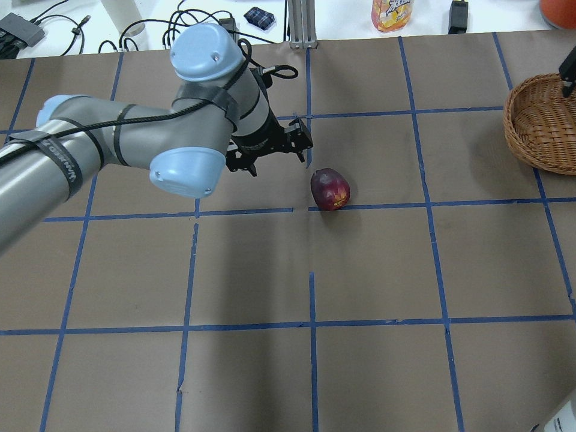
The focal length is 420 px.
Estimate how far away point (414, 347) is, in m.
0.761
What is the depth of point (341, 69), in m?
1.038
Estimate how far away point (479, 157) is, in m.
0.909
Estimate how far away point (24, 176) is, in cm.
38.3
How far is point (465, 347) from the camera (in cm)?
75.4
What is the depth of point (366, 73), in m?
1.030
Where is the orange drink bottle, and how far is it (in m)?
(386, 16), 1.143 m
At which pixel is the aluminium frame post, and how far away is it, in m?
(302, 25), 1.001 m
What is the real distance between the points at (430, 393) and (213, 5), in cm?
119.7
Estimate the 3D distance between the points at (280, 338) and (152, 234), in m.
0.347
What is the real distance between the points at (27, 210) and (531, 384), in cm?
78.8
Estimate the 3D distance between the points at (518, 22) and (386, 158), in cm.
63.3
